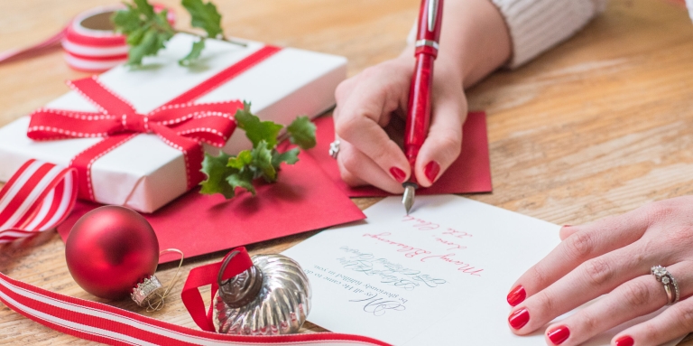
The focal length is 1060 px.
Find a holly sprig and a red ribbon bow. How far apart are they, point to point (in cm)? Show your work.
Holly sprig: at (257, 156), depth ≈ 69.2 cm
Red ribbon bow: at (159, 122), depth ≈ 72.9 cm
Difference across the image ≈ 7.5 cm
Depth difference = 72.9 − 69.2 = 3.7 cm
Distance = √(difference across the image² + depth difference²) = √(7.5² + 3.7²) = 8.4 cm
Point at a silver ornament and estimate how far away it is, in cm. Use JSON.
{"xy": [263, 298], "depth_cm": 54.1}
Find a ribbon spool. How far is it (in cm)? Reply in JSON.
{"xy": [97, 40], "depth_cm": 88.5}
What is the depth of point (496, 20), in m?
0.862
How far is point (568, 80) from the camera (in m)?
0.838
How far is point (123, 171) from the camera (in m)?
0.673
